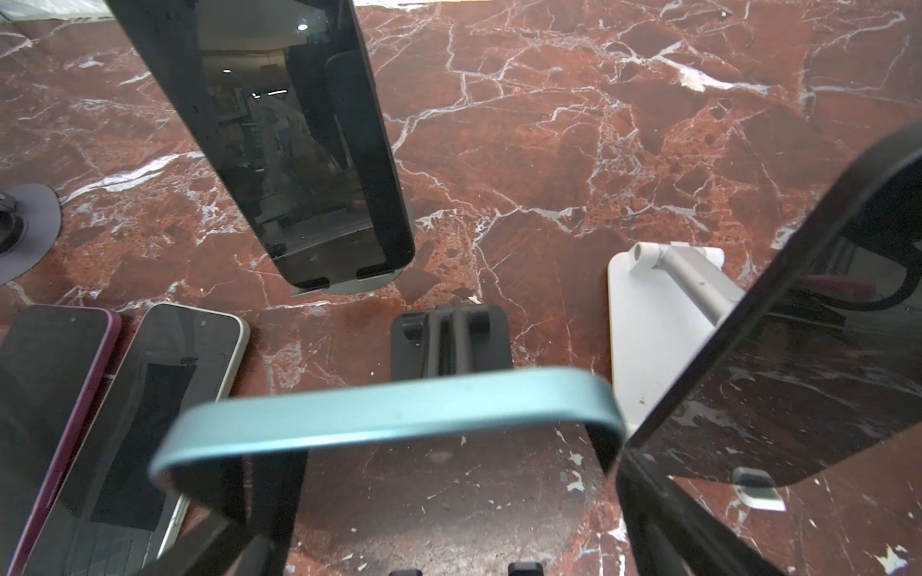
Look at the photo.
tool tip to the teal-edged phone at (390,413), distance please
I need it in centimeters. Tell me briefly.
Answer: Measured from the fingertips, the teal-edged phone at (390,413) is 6.2 centimeters away.
